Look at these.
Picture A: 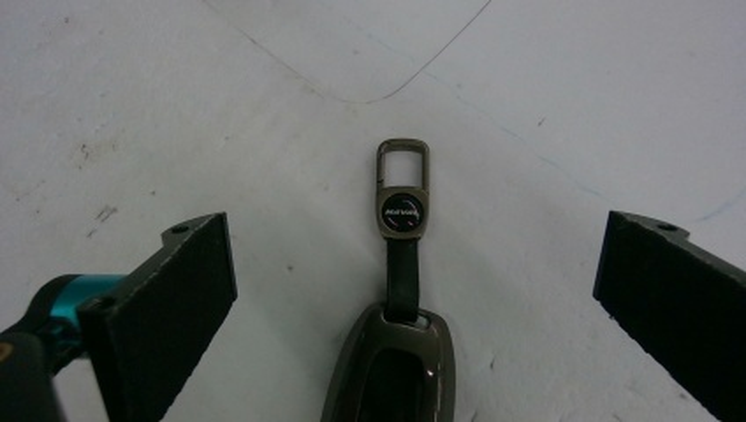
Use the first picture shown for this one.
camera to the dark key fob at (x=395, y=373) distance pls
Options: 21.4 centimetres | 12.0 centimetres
12.0 centimetres
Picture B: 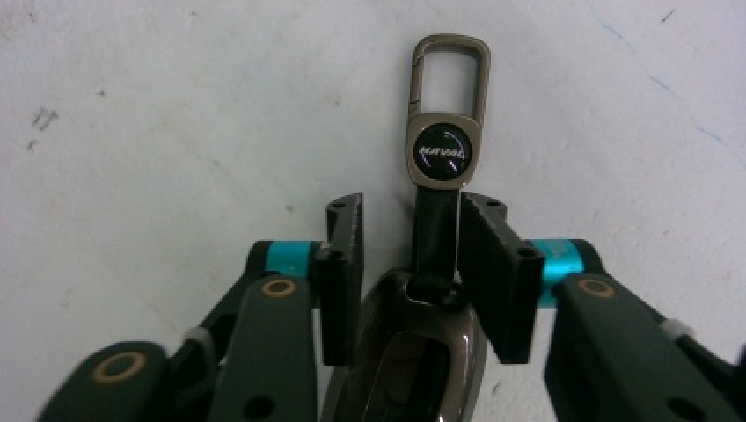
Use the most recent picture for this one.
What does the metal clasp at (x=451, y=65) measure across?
2.1 centimetres
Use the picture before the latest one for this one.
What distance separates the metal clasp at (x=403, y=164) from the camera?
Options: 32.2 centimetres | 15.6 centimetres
15.6 centimetres
